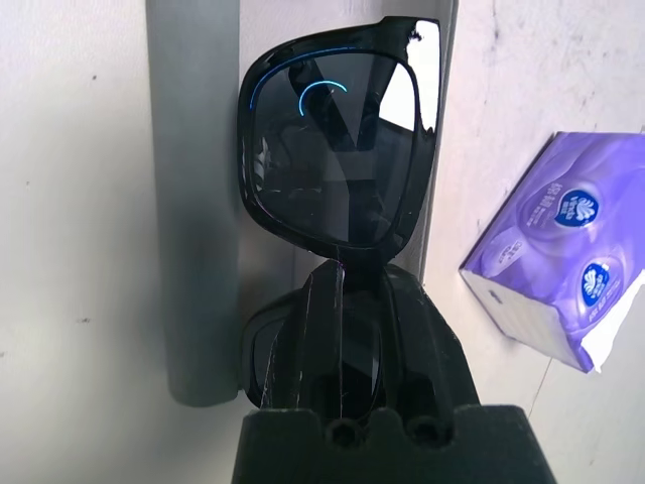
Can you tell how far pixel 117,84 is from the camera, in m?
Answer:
Looks like 0.12 m.
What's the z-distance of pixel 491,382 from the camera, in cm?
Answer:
31 cm from the camera.
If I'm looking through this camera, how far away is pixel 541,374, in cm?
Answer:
It's 36 cm away.
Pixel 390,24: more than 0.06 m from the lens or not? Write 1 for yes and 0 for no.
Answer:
1
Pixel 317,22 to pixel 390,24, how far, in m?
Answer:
Approximately 0.07 m.
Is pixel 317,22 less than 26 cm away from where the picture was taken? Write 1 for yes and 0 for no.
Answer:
1
